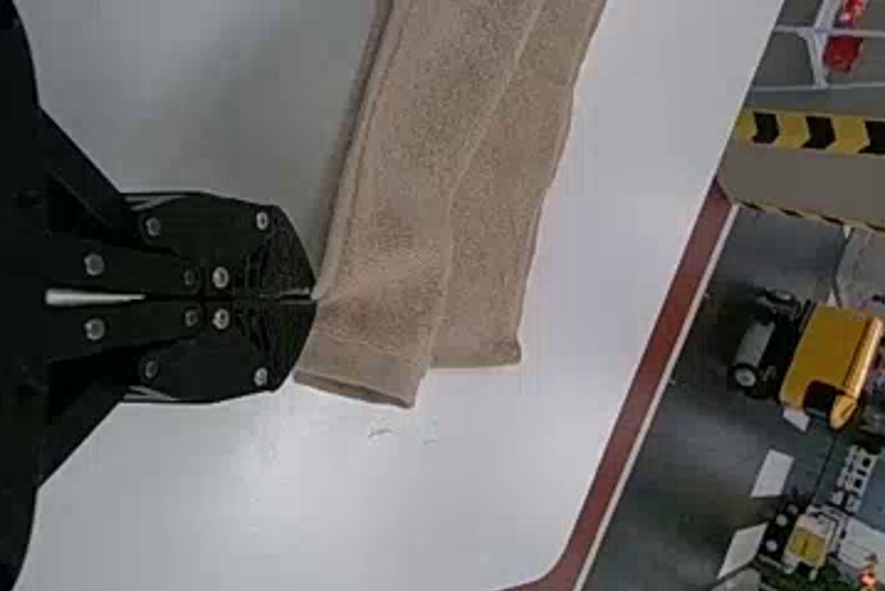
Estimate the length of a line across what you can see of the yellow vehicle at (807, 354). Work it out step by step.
Physical span ≈ 74.1 cm
Edge pixels: (787, 407), (827, 304)
Span in pixels = √((827 - 787)² + (407 - 304)²) = 110 px
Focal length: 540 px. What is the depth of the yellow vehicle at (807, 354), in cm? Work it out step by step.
Distance = focal length × physical span / span in pixels = 540 × 74.1 / 110 = 363.8 cm
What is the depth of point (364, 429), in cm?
32.5
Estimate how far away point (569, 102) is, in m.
0.374
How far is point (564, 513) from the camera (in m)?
0.543
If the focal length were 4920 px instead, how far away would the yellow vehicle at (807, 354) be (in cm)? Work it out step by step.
Distance = focal length × physical span / span in pixels = 4920 × 74.1 / 110 = 3314.3 cm
